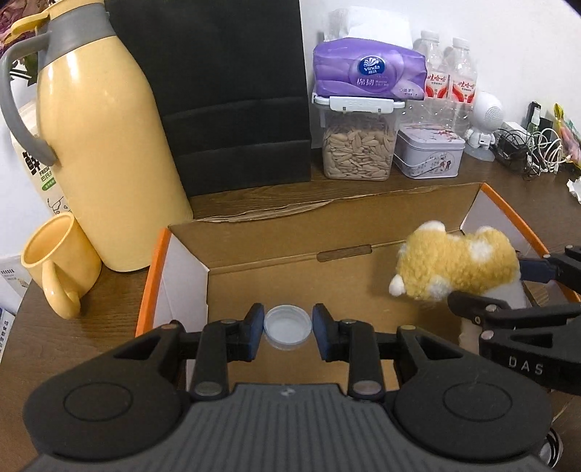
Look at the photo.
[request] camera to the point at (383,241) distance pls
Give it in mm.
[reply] 277 millimetres
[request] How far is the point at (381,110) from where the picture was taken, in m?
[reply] 0.284 metres
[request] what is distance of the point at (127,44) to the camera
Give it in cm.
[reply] 23.0 centimetres
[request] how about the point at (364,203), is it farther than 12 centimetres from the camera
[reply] yes
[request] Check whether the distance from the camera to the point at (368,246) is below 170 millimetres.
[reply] no
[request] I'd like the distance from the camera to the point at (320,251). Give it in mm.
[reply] 275 millimetres
